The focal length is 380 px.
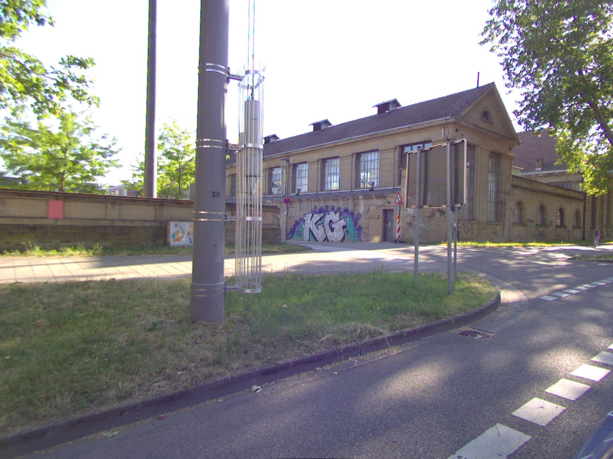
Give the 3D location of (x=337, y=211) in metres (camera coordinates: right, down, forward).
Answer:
(2.24, -1.21, 26.96)

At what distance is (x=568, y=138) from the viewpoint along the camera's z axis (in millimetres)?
32770

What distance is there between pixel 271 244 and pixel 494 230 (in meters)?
20.7

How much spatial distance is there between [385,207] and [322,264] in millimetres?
14064

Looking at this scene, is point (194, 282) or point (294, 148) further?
point (294, 148)

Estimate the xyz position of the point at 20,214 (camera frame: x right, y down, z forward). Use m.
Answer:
(-8.07, -0.42, 10.93)

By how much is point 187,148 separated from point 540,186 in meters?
30.7

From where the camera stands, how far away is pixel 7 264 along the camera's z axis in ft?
28.3

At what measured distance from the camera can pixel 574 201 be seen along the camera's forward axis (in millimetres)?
40004

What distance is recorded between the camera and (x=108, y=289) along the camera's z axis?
652 centimetres

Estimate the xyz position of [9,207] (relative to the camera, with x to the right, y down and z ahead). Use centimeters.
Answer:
(-827, -58, 1077)

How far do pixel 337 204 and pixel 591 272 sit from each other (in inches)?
672

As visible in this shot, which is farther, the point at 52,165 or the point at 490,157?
the point at 490,157

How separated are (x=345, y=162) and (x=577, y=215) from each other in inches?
1098

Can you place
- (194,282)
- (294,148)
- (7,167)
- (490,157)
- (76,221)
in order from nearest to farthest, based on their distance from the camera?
(194,282) < (76,221) < (7,167) < (490,157) < (294,148)

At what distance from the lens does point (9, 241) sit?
35.2 feet

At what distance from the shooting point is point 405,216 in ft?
72.8

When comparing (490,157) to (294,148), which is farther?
(294,148)

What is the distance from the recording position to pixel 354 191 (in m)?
25.6

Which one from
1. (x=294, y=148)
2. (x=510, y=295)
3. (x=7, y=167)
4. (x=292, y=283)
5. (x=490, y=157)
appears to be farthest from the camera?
(x=294, y=148)

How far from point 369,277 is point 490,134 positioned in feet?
78.2

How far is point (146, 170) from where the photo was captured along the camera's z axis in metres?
14.0

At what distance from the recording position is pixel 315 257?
38.5ft
